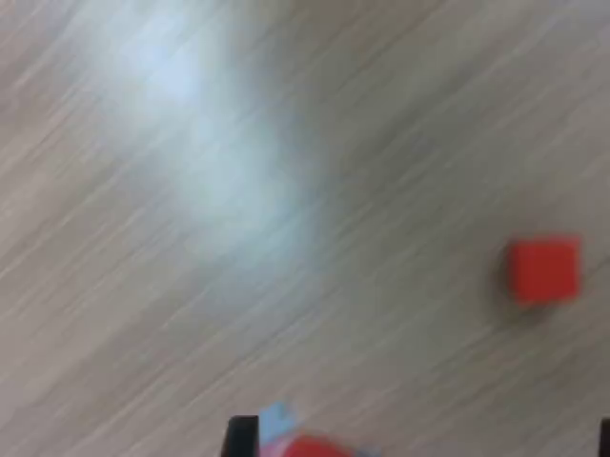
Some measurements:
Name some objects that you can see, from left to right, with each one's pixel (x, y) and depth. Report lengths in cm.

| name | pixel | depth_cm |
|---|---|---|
| light blue object | [275, 421] | 31.7 |
| red cube | [543, 270] | 26.2 |

